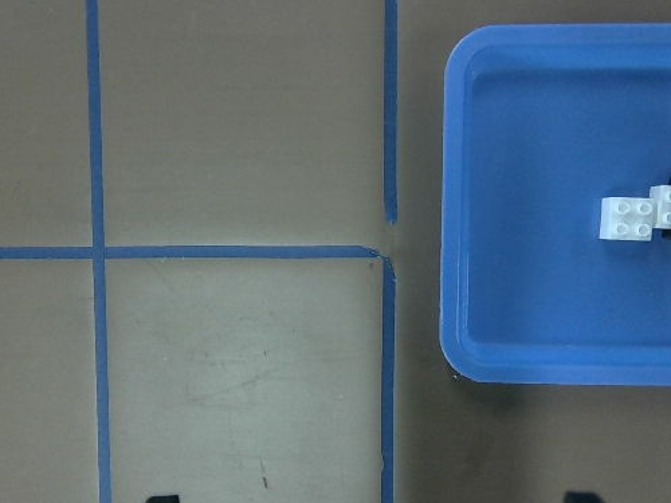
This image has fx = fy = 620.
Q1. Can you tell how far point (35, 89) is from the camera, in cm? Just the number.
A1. 51.6

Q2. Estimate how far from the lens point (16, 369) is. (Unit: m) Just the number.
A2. 0.526

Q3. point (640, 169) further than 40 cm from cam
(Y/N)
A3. Y.

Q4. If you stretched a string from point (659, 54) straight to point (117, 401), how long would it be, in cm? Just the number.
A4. 51.1

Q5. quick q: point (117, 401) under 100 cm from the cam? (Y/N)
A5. Y.

